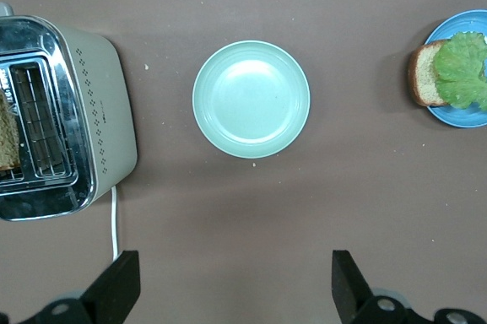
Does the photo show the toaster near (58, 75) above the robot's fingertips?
Yes.
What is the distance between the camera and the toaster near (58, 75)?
The toaster sits about 38.4 cm away.
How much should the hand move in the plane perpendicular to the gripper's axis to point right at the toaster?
Approximately 22.6 cm left and 11.1 cm up.
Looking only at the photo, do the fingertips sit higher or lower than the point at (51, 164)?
In the photo, the fingertips appear lower than the point at (51, 164).
